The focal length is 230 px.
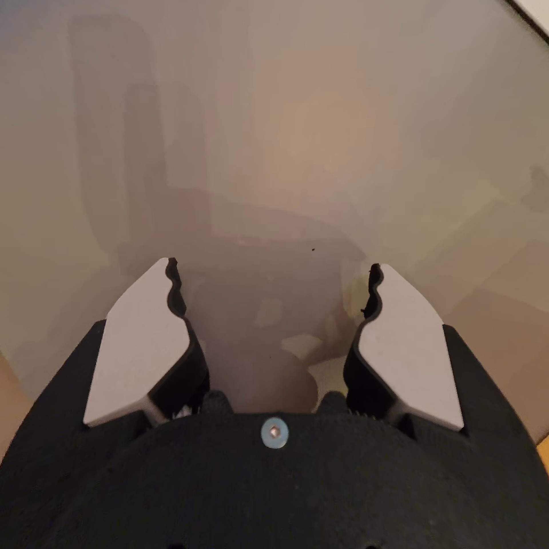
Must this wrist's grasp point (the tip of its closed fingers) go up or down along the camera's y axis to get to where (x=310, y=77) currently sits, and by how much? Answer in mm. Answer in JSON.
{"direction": "up", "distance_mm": 124}

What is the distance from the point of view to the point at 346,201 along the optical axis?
151 mm

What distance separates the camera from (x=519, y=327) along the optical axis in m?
0.145

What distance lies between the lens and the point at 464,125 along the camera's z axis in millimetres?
155

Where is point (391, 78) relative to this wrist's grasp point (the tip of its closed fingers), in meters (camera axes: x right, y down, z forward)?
(0.079, -0.124, 0.014)

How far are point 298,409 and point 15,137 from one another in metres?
0.254

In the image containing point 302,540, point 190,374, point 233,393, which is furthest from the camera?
point 233,393

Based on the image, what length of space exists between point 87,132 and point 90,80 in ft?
0.121

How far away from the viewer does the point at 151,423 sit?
2.37 inches

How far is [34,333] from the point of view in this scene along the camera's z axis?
14.3cm

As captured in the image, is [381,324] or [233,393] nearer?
[381,324]

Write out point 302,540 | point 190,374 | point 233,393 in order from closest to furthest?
point 302,540 → point 190,374 → point 233,393

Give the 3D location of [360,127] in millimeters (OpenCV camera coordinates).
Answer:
(58, -99, 155)

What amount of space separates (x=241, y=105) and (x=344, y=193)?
0.091 m

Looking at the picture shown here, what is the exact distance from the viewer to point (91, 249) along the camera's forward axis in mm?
148

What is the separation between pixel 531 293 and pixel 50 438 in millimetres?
235

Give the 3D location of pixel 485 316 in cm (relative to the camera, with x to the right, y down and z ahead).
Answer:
(13.3, 2.6, 14.6)

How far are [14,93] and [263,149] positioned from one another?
17.1 centimetres

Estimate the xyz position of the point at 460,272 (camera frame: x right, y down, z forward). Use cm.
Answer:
(11.9, -0.2, 14.8)

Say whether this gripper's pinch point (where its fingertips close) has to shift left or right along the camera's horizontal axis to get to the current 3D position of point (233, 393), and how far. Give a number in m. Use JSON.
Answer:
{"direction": "left", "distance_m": 0.026}

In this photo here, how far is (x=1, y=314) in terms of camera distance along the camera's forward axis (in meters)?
0.144

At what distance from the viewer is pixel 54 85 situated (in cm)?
15.5

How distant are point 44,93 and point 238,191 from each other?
14.7 centimetres

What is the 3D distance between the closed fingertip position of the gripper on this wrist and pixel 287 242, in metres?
0.014

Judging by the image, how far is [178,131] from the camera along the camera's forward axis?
0.154 meters

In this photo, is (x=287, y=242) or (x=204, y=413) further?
(x=287, y=242)

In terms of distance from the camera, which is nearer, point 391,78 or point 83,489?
point 83,489
